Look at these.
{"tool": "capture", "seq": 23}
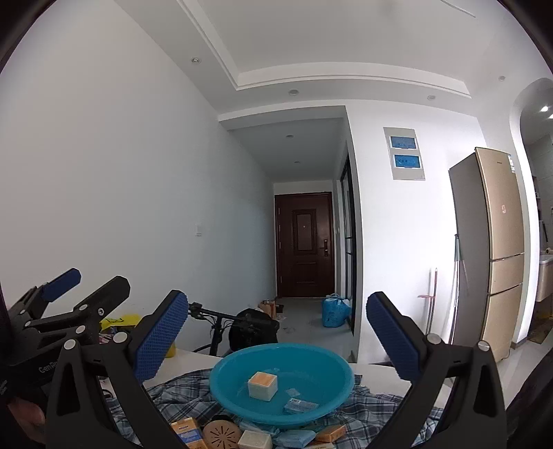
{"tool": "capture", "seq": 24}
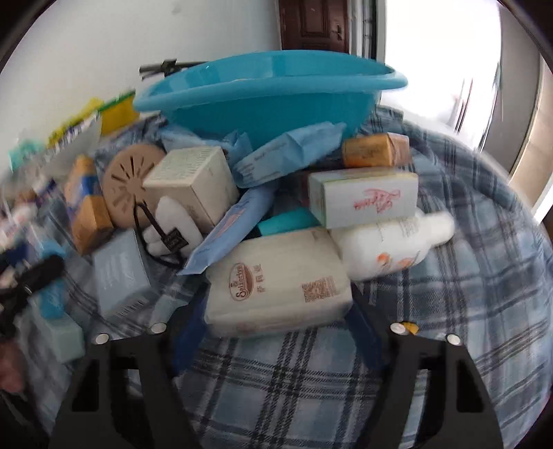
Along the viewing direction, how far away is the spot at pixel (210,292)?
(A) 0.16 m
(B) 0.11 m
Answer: B
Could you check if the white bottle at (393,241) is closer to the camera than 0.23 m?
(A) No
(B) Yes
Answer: B
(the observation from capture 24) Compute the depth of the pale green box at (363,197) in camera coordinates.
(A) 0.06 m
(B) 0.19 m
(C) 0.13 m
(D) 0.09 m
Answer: D
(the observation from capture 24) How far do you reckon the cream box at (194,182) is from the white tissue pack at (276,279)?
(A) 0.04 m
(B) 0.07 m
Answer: B
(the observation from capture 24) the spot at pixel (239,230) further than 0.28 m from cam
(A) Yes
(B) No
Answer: B
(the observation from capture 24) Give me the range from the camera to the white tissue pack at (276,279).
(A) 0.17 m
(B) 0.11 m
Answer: B
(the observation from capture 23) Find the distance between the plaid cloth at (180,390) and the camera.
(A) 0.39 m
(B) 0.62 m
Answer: A
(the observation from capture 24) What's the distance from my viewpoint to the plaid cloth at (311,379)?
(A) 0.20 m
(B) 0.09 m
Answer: B
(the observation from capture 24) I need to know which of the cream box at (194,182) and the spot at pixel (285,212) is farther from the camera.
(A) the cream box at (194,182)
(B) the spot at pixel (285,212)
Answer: B
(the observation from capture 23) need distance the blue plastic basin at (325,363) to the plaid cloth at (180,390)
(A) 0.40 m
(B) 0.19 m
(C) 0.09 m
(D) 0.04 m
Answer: A
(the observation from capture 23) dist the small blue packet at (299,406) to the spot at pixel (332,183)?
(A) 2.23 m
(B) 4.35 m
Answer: B
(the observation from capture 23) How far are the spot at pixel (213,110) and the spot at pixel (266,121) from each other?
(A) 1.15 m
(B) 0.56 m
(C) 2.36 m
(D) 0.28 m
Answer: B
